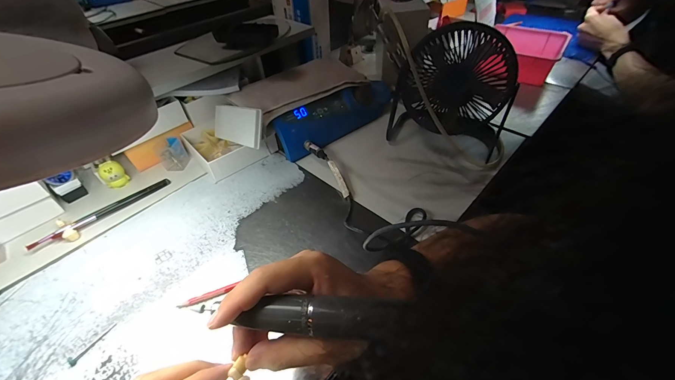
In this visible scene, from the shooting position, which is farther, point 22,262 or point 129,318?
point 22,262

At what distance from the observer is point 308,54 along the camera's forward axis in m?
0.693

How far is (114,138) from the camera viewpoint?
0.573 feet

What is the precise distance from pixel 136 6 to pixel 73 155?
67.64 inches

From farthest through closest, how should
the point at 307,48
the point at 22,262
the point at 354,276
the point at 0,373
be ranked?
the point at 307,48 → the point at 22,262 → the point at 0,373 → the point at 354,276

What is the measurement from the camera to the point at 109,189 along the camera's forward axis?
498 mm

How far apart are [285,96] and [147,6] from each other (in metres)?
1.417

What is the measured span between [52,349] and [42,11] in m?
0.448

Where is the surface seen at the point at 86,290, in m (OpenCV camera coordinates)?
(-0.309, 0.124, 0.362)

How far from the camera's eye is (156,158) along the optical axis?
1.718 ft

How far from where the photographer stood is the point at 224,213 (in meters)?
0.441

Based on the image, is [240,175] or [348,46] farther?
[348,46]

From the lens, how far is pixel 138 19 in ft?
4.391

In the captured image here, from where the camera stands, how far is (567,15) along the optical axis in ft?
3.320

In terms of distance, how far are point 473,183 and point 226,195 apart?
1.321 ft

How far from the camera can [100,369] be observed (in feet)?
0.986

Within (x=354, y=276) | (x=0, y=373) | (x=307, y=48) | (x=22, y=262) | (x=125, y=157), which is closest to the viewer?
(x=354, y=276)

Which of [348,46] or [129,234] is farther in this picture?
[348,46]

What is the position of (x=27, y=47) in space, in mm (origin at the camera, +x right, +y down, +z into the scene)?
(-209, -96, 198)

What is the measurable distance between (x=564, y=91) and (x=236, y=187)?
74.0 cm

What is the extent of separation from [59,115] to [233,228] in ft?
0.893

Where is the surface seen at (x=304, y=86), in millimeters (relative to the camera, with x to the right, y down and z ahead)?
(-59, -185, 528)

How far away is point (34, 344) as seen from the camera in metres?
0.321
